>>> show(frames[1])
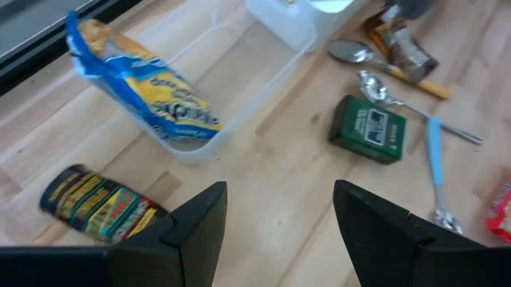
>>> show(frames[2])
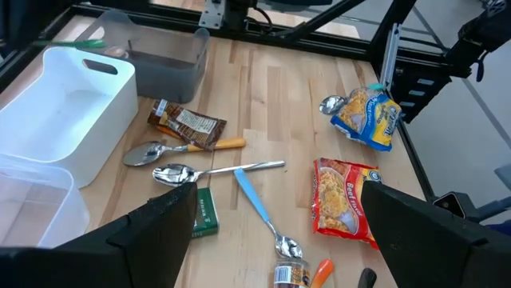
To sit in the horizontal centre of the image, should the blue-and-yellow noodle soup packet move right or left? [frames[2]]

Left.

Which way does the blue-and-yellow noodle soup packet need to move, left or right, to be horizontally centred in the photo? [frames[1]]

Right.

